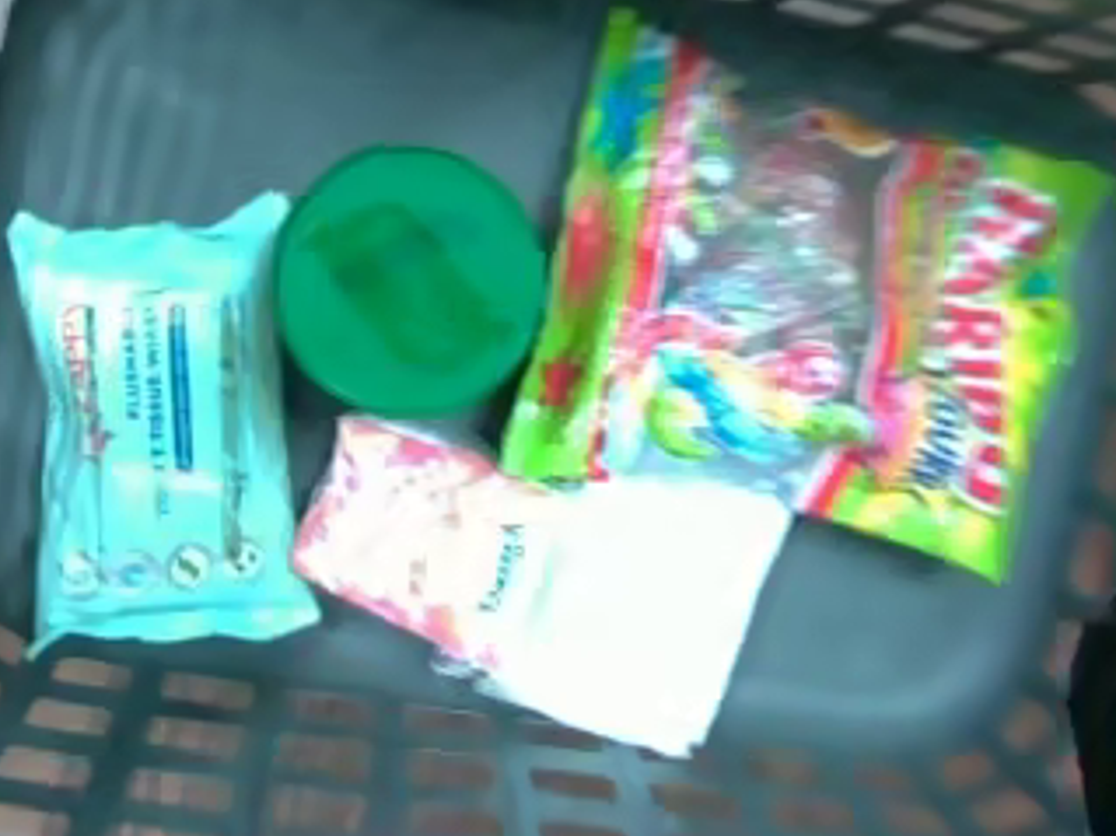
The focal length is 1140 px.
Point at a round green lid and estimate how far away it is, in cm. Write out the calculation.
Pixel: (411, 285)
Edge pixels: (411, 148), (411, 418)
Size in the image = 418 − 148 = 270 px
Physical size ≈ 6.6 cm
Distance from the camera = focal length × physical size / size in the image = 1140 × 6.6 / 270 = 27.9 cm
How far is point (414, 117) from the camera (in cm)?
34.4
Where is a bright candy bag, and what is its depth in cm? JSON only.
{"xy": [830, 302], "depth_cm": 33.2}
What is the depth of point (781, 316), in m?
0.328
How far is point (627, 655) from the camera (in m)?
0.337
